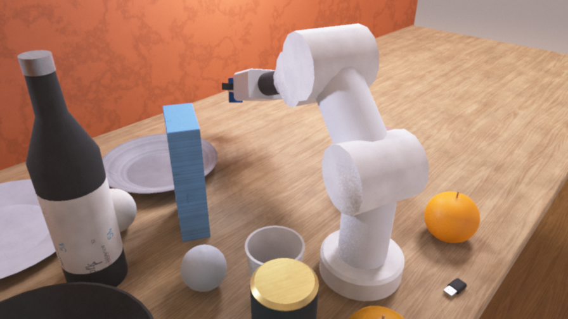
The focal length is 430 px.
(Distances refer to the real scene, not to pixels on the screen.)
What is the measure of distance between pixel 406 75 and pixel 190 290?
95.9 centimetres

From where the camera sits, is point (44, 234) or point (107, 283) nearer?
point (107, 283)

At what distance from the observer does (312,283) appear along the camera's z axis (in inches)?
16.06

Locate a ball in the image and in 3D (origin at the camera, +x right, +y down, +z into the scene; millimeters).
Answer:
(203,268), at (-98, 132, 522)

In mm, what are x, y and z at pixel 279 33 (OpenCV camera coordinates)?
(-12, -361, 1226)

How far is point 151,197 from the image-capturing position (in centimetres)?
72.9

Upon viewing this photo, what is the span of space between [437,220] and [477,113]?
53.6 cm

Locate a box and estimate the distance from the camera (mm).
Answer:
(187,170), 577 mm

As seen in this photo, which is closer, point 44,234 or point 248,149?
point 44,234

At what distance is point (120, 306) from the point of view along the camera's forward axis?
0.494m

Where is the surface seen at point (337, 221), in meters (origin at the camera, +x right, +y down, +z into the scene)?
(0.085, 0.099, 0.680)

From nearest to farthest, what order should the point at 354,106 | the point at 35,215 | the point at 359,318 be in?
the point at 359,318, the point at 354,106, the point at 35,215

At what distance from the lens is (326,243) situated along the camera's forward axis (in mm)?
585

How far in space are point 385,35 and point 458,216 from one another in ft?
3.956

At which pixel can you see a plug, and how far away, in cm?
[455, 287], 55.5 cm

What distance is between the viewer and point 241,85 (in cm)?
78.7

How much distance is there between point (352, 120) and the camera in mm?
489

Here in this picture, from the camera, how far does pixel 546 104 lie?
1.099 m

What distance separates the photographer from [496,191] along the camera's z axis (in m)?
0.758

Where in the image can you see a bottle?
[70, 181]

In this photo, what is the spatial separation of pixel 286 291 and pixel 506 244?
0.407m
